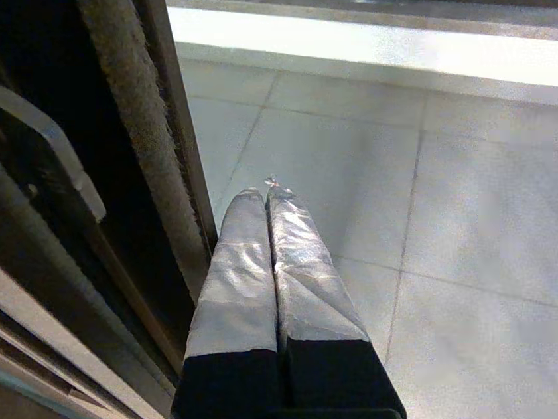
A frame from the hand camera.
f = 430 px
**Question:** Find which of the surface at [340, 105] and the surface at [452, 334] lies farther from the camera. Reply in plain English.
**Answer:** I'd go with the surface at [340, 105].

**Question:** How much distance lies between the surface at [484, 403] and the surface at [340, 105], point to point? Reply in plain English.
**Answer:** Looks like 1.06 m.

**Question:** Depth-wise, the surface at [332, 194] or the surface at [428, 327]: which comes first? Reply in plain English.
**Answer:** The surface at [428, 327].

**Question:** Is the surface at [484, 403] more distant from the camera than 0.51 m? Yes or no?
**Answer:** yes

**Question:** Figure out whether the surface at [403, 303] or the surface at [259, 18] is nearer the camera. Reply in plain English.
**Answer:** The surface at [403, 303], it seems.

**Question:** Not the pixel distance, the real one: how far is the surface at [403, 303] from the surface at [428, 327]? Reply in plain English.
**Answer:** That's roughly 0.09 m.

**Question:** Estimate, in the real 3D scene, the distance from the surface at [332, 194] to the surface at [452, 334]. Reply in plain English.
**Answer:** I'd say 0.54 m.

